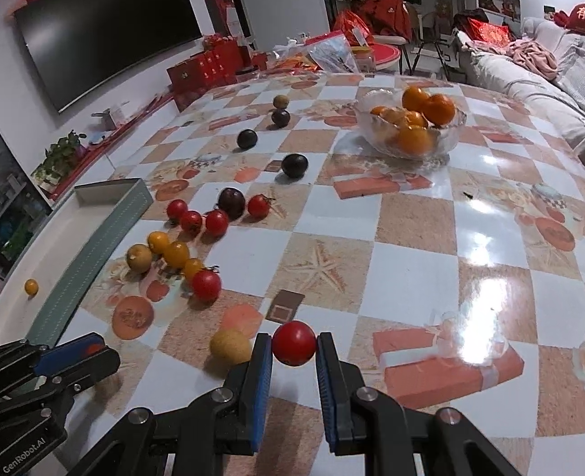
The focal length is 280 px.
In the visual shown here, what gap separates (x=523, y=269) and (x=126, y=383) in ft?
1.014

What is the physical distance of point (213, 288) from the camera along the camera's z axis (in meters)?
0.184

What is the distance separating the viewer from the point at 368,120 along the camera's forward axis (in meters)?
0.252

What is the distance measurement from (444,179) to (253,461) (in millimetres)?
274

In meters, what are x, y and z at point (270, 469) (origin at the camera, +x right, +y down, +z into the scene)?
(-0.012, 0.120, 0.106)

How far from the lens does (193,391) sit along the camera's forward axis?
0.477 ft

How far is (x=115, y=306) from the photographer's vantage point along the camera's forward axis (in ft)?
0.677

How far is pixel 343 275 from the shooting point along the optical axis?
18.4 centimetres

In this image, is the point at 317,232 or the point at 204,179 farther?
the point at 204,179

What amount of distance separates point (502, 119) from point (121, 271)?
1.834ft

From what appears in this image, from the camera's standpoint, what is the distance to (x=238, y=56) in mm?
2266

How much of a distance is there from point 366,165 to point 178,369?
246 millimetres

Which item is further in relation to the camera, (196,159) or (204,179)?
(196,159)

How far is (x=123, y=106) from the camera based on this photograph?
1.756m

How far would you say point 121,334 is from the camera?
0.606ft

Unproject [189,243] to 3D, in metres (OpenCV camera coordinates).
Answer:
(-0.094, 0.003, 0.239)

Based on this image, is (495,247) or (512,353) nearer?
(512,353)

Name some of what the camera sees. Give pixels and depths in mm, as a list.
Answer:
- yellow fruit (230, 346): 142 mm
